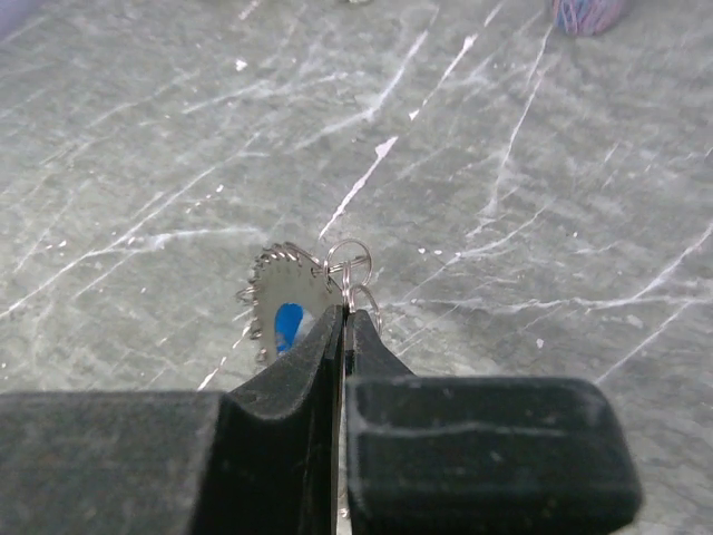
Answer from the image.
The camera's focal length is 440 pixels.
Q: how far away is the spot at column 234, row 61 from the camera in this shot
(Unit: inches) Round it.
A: The depth is 16 in.
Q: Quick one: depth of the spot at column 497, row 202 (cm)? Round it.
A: 30 cm or so.
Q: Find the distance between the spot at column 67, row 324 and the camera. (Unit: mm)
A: Close to 332 mm.
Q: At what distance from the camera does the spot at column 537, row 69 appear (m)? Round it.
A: 0.33 m.
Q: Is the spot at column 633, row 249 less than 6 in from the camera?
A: no
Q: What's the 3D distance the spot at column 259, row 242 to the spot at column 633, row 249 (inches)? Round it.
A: I get 10 in.
